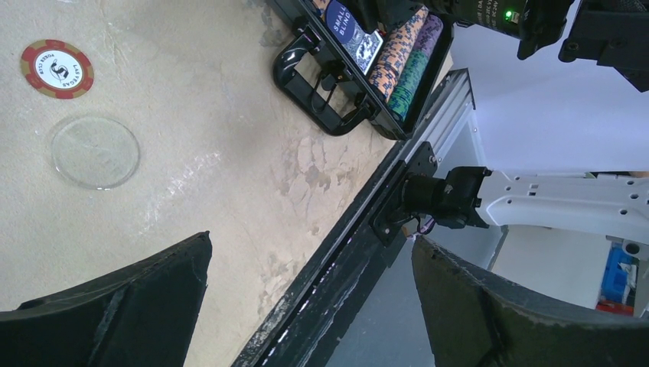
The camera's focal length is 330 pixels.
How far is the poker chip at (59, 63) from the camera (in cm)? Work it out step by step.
True span: about 4.0 cm
Edges: (44, 94), (69, 44)
Span in pixels = sqrt((69 - 44)^2 + (94 - 44)^2) = 56 px
Distance from the camera = focal length * true span / span in pixels = 330 * 4.0 / 56 = 23.6 cm
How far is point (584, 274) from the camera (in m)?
2.38
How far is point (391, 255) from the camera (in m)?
0.57
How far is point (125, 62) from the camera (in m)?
0.26
